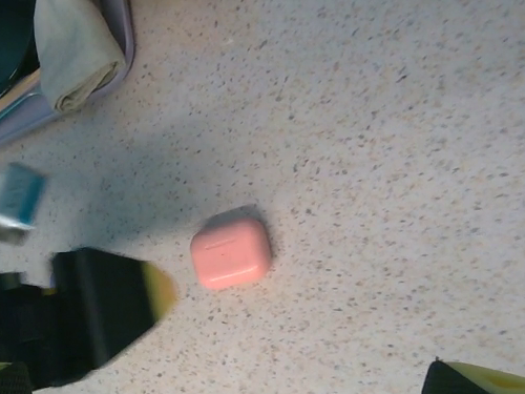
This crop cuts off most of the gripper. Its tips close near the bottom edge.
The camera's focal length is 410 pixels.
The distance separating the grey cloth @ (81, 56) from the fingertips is 310 millimeters.
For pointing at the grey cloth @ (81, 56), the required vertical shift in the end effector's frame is up.
